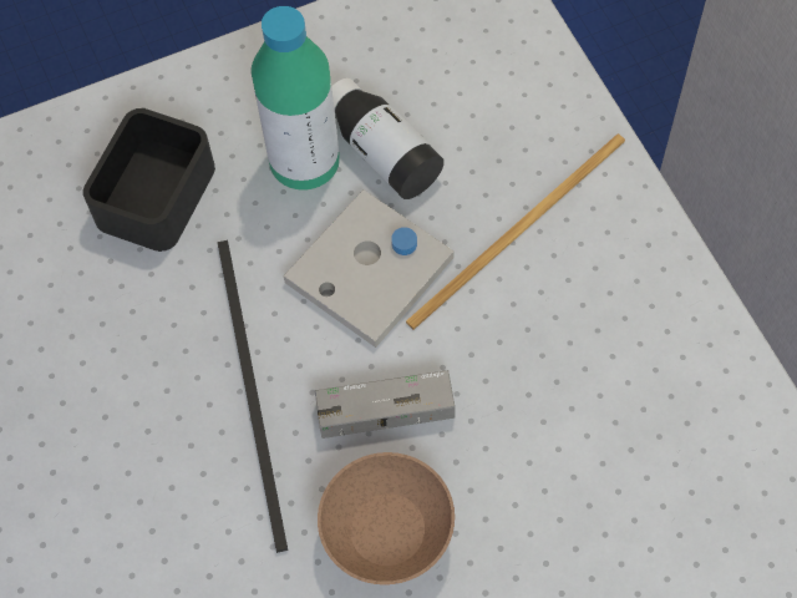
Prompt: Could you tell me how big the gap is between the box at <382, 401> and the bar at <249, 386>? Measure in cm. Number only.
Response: 3.9

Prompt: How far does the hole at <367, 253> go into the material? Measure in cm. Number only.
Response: 1.0

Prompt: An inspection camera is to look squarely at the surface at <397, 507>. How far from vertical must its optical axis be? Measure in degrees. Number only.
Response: 0

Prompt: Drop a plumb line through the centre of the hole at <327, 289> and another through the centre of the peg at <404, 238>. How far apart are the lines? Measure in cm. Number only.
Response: 7.0

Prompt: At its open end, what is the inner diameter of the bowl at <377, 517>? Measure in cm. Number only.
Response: 9.0

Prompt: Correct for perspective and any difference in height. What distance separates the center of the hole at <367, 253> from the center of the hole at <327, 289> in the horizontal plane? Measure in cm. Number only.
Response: 4.3

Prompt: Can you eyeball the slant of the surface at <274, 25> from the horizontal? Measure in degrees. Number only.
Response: 0

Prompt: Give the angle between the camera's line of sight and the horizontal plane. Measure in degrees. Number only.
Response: 64

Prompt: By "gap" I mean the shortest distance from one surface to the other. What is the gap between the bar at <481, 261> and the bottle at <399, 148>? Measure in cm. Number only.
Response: 7.2

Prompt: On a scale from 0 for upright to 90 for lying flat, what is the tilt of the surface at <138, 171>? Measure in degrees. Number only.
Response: 90

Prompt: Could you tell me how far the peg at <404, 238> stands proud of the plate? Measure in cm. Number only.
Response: 0.9

